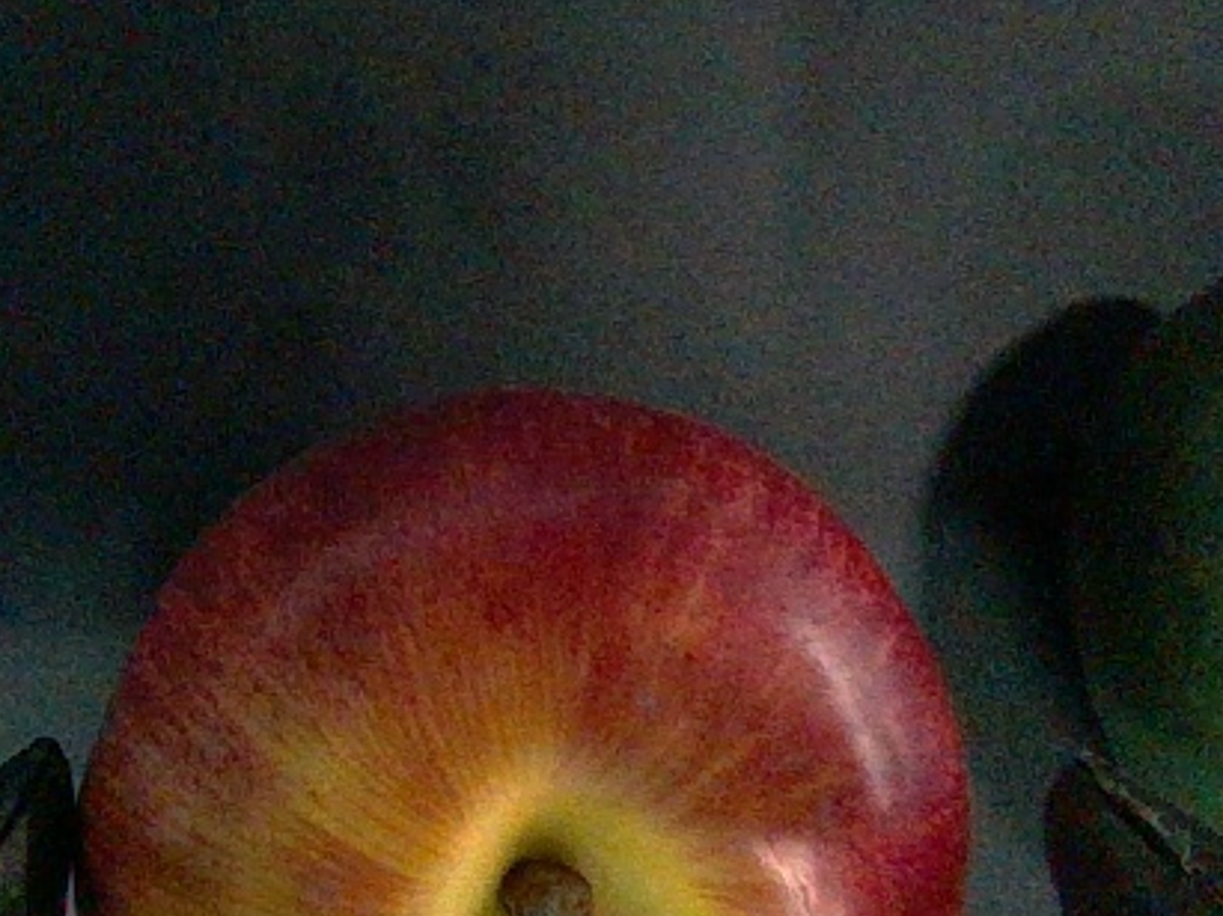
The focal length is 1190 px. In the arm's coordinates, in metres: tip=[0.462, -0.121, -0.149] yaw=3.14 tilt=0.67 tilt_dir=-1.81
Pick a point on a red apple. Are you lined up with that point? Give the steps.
Red apple: at (522, 813)
Going straight down, the gripper lands at: (554, 791)
Offset right in the image ≈ -0.006 m
Offset up in the image ≈ 0.000 m
Image right, in the arm's axes = (cos(yaw), sin(yaw)) = (cos(3.14), sin(3.14)) = (-1.000, 0.002)
Image up, in the arm's axes = (-sin(yaw), cos(yaw)) = (-0.002, -1.000)
Move = offset right × image right + offset up × image up = -0.006 × (-1.000, 0.002) + 0.000 × (-0.002, -1.000) = (0.006, 0.000) m
Target = tip + move = (0.462, -0.121) + (0.006, 0.000) = (0.468, -0.121) m
Distance to move = √(0.006² + 0.000²) = 0.006 m
Lined up (within 0.02 m)? 0.006 < 0.02, so yes
